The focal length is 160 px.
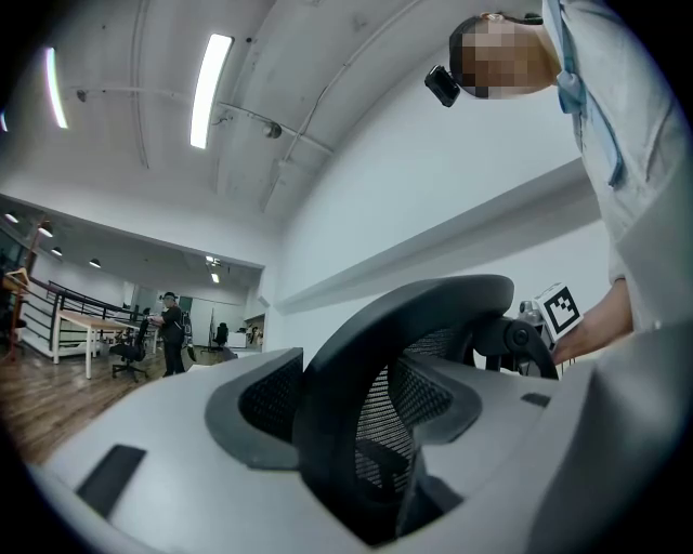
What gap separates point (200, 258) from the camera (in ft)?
14.933

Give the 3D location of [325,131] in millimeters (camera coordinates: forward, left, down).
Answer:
(1511, 251, -1646)

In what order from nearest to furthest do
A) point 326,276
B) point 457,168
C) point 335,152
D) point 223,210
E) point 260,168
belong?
point 457,168
point 326,276
point 335,152
point 260,168
point 223,210

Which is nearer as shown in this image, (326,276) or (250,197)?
(326,276)

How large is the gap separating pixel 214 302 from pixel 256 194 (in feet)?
16.159

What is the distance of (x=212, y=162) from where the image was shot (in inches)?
71.12

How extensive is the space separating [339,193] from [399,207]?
0.761 meters

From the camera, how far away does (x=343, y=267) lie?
103.5cm

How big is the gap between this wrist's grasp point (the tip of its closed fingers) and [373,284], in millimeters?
938

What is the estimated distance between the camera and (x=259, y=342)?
124.74 inches

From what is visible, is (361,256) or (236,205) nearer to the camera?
(361,256)

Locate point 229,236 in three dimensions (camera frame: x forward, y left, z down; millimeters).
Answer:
(2313, 1943, -632)

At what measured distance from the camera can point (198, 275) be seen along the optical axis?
4867 mm

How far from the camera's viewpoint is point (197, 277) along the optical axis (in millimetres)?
4840

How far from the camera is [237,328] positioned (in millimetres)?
5626

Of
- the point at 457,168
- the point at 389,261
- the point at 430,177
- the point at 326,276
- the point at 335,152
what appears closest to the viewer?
the point at 457,168

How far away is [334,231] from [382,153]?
0.676m

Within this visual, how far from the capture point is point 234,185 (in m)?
2.275

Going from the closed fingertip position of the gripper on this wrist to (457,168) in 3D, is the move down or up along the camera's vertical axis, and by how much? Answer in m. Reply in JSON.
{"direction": "up", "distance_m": 0.503}

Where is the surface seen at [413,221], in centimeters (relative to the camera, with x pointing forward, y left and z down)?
(68.6, -29.5, -24.1)

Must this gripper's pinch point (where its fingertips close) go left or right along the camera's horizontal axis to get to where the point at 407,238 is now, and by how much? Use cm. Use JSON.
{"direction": "right", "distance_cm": 25.8}

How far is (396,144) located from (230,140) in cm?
216.4

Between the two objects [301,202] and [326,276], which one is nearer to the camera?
[326,276]

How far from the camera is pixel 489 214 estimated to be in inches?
19.62

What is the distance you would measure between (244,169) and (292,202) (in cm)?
95.7

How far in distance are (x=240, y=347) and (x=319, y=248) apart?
237.1 centimetres

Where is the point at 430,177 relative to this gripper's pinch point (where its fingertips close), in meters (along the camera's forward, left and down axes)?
(0.535, -0.376, -0.502)
